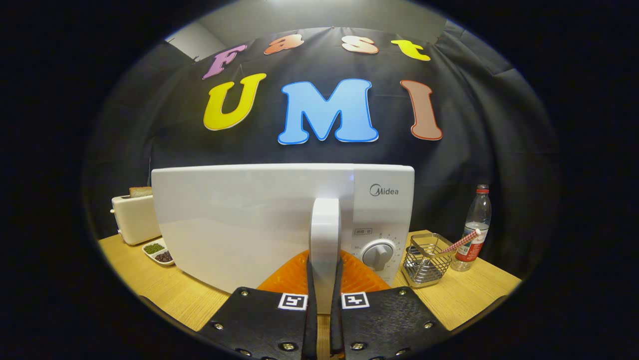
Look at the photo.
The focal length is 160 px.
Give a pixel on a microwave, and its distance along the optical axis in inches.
(x=249, y=220), 6 in
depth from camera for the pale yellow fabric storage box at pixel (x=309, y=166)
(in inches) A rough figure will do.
The camera can't see the pale yellow fabric storage box from here.
